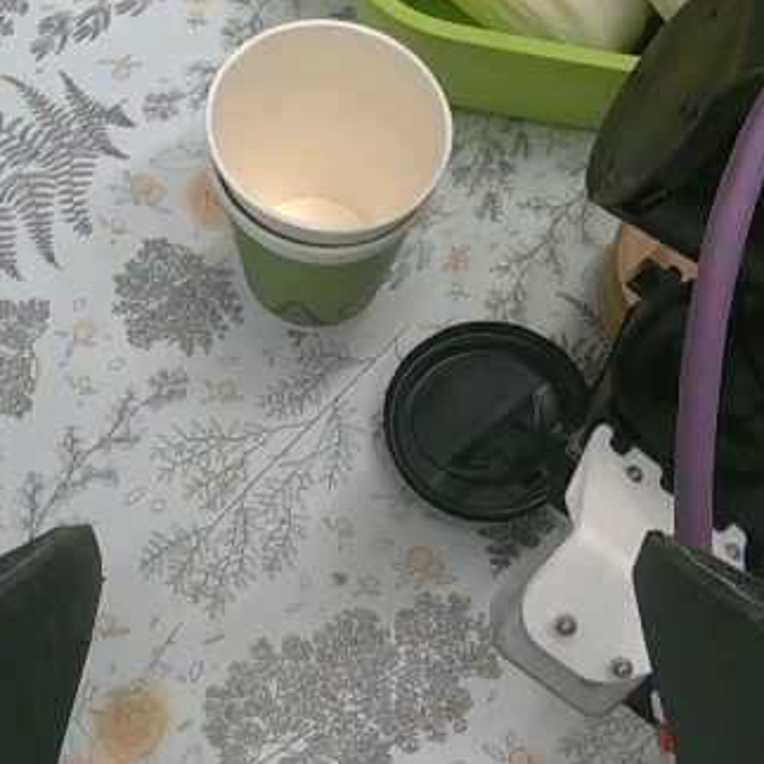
### Does the small paper cup at (329, 124) measure less than 13 centimeters from side to side? Answer in JSON.
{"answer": true}

### In three-dimensional space, how far apart are the green basket at (493, 72) and the small paper cup at (329, 124), in centimeters? Answer in JSON.
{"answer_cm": 9.7}

### How far off is the green basket at (493, 72) from whoever took this picture, in centimeters? Answer in JSON.
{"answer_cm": 43.1}

### How far into the scene is the round black lid at (486, 398), counting from the camera, in centimeters? Answer in JSON.
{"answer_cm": 42.9}

### How far off is the small paper cup at (329, 124) from whoever took this picture, in centimeters? Answer in JSON.
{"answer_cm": 38.3}

